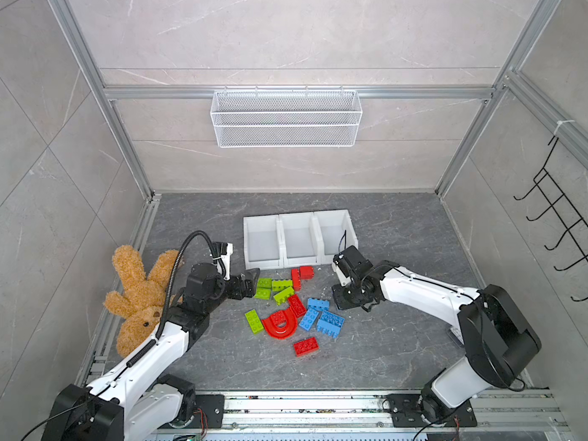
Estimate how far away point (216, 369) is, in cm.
81.4
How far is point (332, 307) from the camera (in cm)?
92.5
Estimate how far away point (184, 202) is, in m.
1.207
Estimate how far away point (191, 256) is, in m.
1.046
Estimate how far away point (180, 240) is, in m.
1.087
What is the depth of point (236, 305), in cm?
93.4
